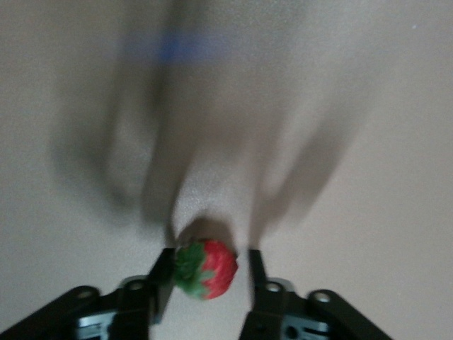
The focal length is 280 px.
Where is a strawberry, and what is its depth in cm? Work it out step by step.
Location: (206, 269)
Edges: (175, 269), (237, 269)
Size in pixels = 237 − 175 = 62 px
True size ≈ 3.3 cm
Distance = focal length × true size / size in pixels = 280 × 3.3 / 62 = 14.9 cm
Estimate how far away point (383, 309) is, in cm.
18.6
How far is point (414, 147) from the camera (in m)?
0.135
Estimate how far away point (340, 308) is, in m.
0.103
